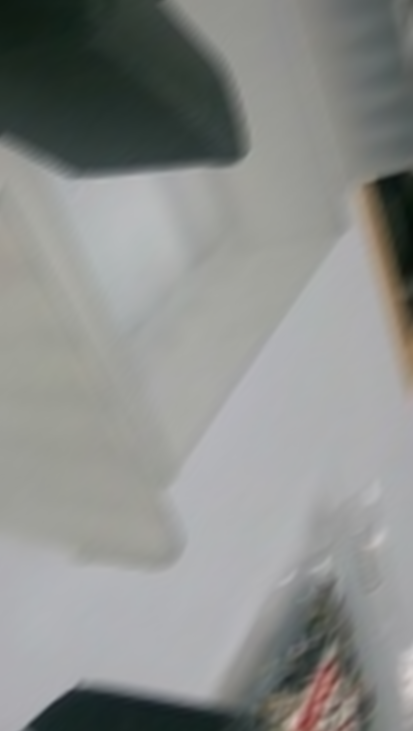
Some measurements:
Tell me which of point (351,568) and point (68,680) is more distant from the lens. point (351,568)
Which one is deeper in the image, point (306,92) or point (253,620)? point (253,620)
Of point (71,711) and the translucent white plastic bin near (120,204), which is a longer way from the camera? the translucent white plastic bin near (120,204)
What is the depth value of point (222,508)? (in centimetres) approx. 35.0 centimetres
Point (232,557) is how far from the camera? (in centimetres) approx. 35.5 centimetres
